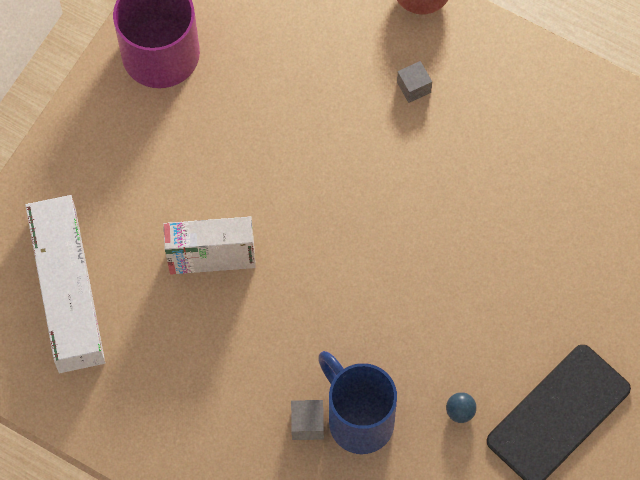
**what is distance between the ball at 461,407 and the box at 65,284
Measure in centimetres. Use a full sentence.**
The Euclidean distance from the ball at 461,407 to the box at 65,284 measures 42 cm.

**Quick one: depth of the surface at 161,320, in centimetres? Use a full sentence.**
In camera coordinates, the surface at 161,320 has a depth of 210 cm.

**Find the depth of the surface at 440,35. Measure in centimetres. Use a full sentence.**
The range from the camera to the surface at 440,35 is 222 cm.

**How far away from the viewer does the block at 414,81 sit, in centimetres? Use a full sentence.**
Measured from the camera, the block at 414,81 is 217 cm away.

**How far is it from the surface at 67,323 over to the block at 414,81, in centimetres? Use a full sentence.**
In the real scene, the surface at 67,323 and the block at 414,81 are separated by 45 cm, point to point.

